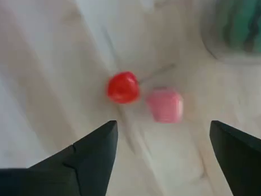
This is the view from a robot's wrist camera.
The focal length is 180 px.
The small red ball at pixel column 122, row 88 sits 48 mm from the gripper's fingertips.
